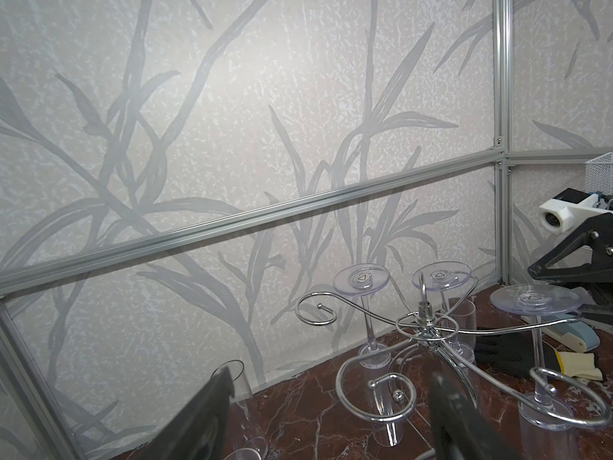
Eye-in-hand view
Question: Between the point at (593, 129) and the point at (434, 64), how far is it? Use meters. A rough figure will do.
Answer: 0.39 meters

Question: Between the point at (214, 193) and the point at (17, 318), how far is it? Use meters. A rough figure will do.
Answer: 0.41 meters

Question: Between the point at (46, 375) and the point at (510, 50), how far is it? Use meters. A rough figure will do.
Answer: 1.28 meters

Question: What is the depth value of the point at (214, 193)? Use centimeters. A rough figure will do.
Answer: It's roughly 61 centimeters from the lens.

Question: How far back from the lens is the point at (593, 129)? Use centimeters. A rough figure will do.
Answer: It's about 58 centimeters away.

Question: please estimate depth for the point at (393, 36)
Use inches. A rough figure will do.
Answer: It's roughly 26 inches from the lens.

